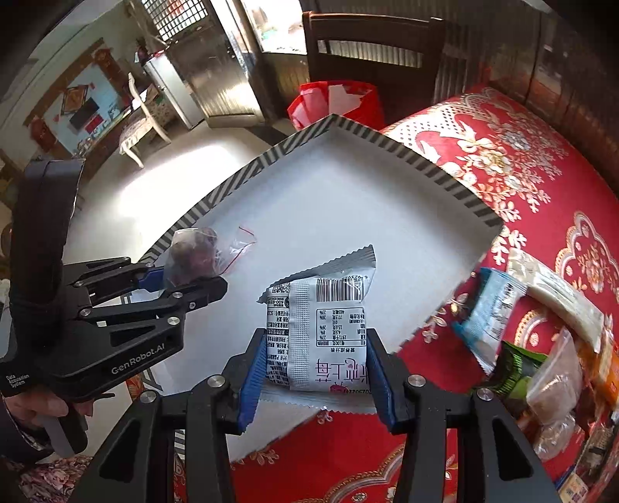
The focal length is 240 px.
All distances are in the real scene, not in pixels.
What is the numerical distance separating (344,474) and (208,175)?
1.830m

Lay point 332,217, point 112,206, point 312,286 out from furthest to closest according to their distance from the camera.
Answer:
point 112,206, point 332,217, point 312,286

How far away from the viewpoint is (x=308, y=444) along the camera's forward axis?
15.4cm

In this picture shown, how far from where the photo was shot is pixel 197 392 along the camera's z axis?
0.068 meters

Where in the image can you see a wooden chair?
(373, 29)

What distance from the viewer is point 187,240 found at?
0.149m

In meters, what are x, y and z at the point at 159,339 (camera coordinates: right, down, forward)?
(-0.076, 0.032, 0.098)

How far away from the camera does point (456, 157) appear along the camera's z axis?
226mm

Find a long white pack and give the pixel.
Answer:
[557, 290]

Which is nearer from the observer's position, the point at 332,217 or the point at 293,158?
the point at 332,217

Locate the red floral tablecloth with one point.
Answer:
(522, 182)

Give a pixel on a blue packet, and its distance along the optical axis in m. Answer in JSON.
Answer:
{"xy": [489, 313], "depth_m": 0.137}

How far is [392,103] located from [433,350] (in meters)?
0.574

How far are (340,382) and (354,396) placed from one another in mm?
12

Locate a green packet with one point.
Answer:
(515, 372)

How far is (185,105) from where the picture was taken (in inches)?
66.83

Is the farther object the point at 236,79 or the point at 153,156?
the point at 153,156

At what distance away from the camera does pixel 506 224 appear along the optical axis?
0.183 m

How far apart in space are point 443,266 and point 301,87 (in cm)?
61.2

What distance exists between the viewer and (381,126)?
19.38 inches

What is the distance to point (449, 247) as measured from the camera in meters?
0.184

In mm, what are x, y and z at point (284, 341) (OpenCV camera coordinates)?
(-13, 31, 109)
